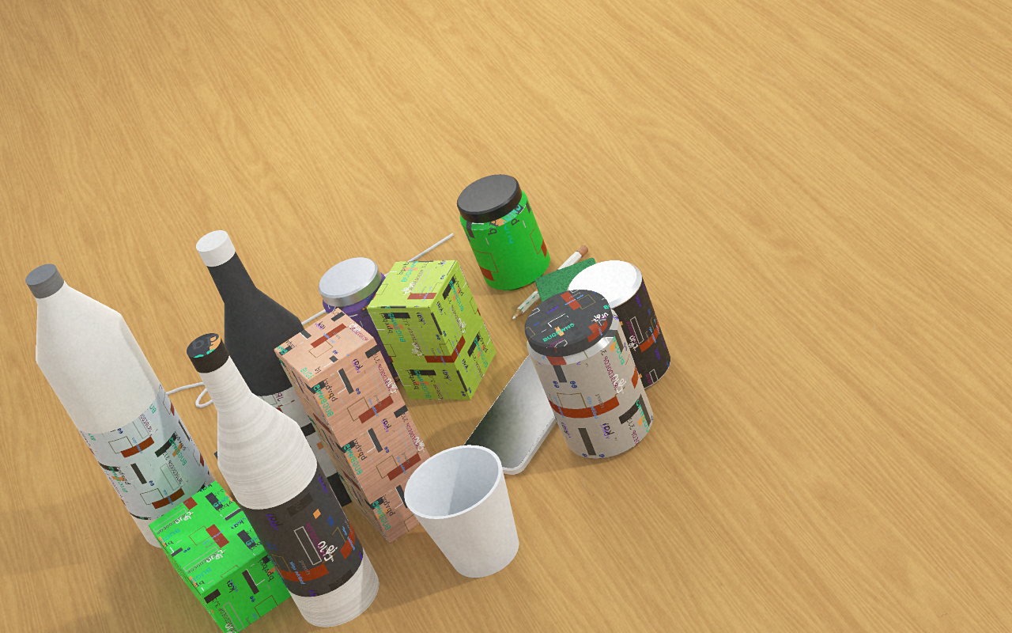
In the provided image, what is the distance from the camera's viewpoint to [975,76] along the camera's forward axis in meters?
1.968

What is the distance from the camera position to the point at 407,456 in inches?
65.15

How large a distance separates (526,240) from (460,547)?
0.431 meters

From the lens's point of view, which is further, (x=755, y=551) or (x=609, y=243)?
(x=609, y=243)

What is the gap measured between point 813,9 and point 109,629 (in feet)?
3.609

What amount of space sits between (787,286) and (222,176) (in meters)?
0.859

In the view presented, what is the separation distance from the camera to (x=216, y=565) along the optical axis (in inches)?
64.60

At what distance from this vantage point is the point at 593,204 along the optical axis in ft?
6.608

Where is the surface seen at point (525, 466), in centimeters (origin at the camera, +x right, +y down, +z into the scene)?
(1.8, 14.0, 170.3)

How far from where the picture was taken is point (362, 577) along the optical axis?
1.616 meters

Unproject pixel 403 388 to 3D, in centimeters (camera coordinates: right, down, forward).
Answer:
(-10.4, 7.4, 186.3)

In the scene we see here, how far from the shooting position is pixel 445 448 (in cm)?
176.7

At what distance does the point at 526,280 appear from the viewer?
1922 millimetres

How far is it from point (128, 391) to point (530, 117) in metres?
0.716

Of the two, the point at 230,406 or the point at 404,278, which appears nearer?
the point at 230,406

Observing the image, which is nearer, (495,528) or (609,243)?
(495,528)

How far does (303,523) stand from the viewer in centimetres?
155.3
